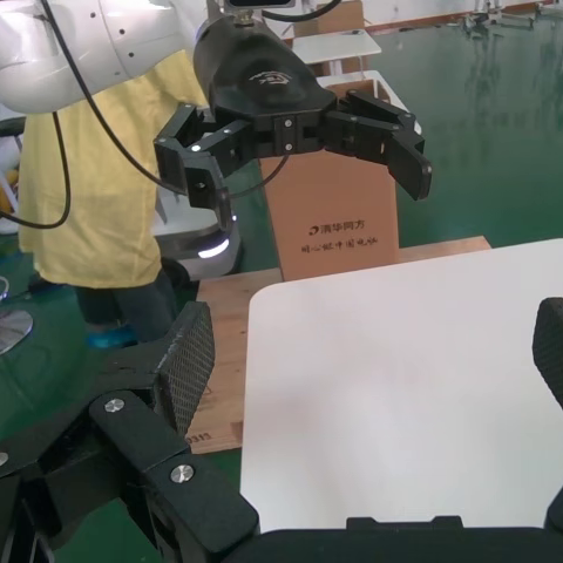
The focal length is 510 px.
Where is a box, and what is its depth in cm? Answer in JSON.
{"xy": [330, 194], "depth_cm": 151.9}
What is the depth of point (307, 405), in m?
0.611
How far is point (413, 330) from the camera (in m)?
0.716
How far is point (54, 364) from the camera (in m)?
2.122
